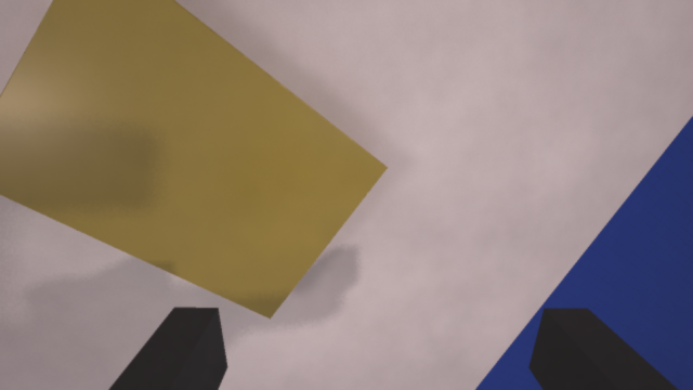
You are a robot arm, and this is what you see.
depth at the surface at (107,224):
14cm
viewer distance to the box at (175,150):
13cm
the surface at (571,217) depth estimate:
22cm
